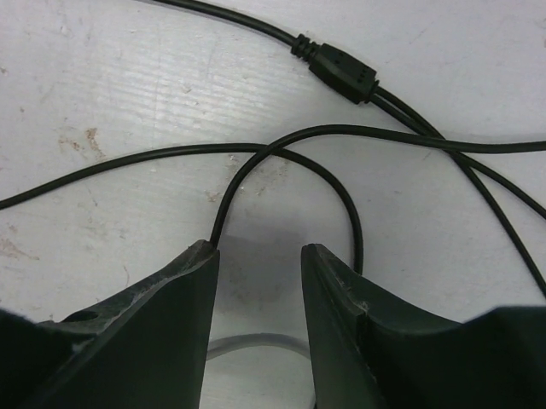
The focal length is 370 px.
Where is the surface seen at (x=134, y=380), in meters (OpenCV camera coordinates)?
(-0.023, 0.029, 0.061)

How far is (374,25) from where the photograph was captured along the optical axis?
141 millimetres

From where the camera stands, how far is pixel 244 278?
16.1 cm

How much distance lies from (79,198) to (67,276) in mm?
36

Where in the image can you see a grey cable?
[258, 339]

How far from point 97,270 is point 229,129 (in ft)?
0.280

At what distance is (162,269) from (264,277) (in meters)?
0.061

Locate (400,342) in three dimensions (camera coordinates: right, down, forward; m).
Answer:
(0.016, 0.017, 0.046)

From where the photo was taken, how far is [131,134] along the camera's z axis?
0.150m

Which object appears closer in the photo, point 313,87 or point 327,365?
point 327,365

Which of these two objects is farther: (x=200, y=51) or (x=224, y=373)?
(x=224, y=373)

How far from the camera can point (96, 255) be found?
0.160m

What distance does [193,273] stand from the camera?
105 mm

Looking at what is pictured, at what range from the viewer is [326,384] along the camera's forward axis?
0.324ft

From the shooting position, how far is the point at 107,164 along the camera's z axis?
151 mm

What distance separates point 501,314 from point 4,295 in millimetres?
196

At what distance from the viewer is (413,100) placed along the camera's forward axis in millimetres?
146
